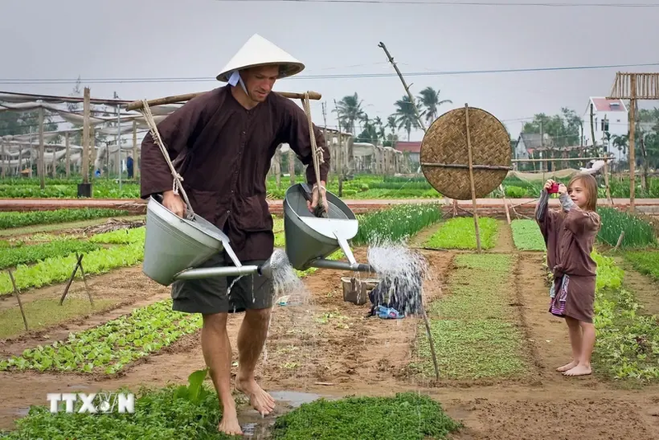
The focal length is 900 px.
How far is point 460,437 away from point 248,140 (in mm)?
1659

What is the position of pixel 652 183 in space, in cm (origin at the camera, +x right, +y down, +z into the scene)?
(988, -112, 2753)

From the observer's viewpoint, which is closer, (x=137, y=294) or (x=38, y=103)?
(x=137, y=294)

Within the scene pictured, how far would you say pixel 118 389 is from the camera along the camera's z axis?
15.1 feet

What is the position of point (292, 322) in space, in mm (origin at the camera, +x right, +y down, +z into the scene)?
(-282, 788, 6918)

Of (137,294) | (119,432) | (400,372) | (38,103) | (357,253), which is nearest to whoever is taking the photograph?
(119,432)

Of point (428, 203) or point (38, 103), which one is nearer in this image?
point (428, 203)

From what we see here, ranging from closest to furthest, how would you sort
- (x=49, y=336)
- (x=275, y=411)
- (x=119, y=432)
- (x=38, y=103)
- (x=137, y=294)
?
(x=119, y=432) < (x=275, y=411) < (x=49, y=336) < (x=137, y=294) < (x=38, y=103)

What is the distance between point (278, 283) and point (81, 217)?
1386cm

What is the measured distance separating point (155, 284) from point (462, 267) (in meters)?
3.54

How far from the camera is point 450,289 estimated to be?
8.59 m

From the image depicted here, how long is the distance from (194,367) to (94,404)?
4.78 ft

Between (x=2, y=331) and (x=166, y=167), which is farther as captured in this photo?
(x=2, y=331)

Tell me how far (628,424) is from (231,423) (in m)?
1.79

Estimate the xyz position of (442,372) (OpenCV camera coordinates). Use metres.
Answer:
(0.65, 0.88, 5.20)

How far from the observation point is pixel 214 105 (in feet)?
13.6

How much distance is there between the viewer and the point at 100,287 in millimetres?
8891

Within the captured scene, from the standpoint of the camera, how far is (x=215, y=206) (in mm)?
4188

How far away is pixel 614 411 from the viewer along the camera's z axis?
14.1 ft

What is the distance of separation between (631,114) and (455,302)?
9540 millimetres

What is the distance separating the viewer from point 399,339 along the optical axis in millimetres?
6293

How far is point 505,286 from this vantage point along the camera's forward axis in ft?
29.2

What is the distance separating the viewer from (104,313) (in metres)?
7.36
